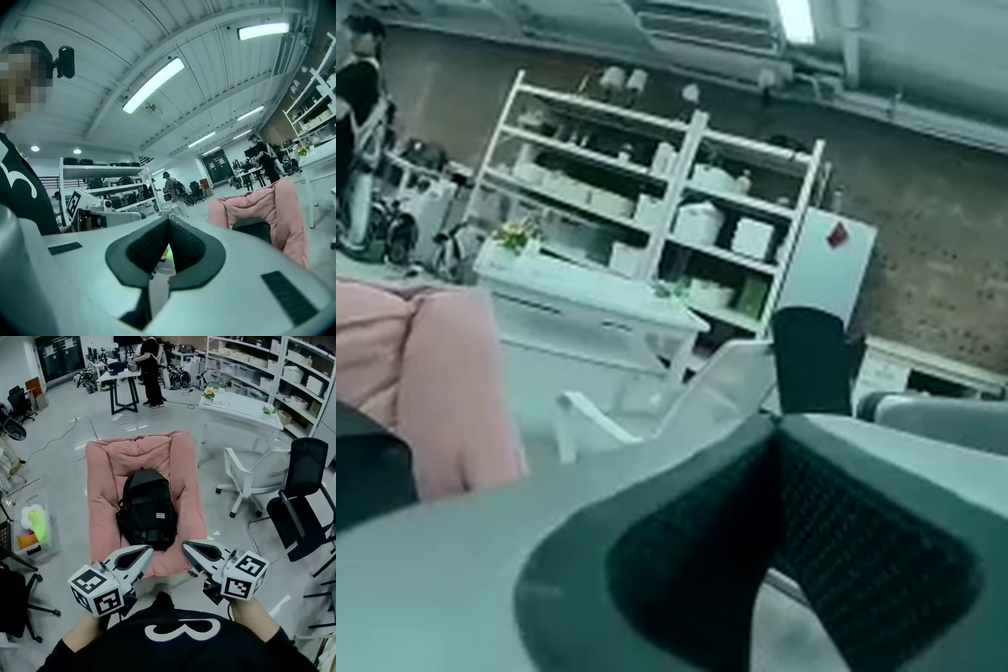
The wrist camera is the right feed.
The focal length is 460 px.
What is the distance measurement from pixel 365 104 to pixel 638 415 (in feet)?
7.416

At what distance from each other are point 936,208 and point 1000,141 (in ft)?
2.516

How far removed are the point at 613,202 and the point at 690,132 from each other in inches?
33.77

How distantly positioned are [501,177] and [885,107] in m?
3.420

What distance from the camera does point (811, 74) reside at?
124.07 inches

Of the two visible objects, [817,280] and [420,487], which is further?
[817,280]

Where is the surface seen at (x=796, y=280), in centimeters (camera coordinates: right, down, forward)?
(87.4, -36.6, 316.9)

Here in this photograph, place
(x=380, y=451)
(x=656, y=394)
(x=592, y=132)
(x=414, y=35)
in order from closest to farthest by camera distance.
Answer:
(x=380, y=451)
(x=656, y=394)
(x=592, y=132)
(x=414, y=35)

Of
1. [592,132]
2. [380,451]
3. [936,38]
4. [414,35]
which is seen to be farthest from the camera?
[414,35]

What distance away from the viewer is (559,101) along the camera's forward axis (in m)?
3.760

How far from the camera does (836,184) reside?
3.381 metres

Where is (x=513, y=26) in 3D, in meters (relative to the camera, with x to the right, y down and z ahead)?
(-1.847, -3.145, 4.138)

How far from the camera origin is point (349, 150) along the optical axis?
2.285 metres

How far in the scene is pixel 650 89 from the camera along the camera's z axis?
11.936ft

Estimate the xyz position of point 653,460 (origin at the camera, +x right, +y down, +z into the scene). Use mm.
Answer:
(-4, 26, 98)

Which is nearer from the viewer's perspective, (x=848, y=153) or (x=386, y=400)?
(x=386, y=400)

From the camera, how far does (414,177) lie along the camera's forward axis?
4.385m

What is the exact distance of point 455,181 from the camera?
4.311m

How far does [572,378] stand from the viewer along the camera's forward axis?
1662 millimetres

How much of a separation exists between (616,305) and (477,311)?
0.783 meters

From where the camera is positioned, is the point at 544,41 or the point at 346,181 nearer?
the point at 346,181

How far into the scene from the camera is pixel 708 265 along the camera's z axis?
3591 millimetres

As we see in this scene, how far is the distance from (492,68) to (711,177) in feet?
9.704
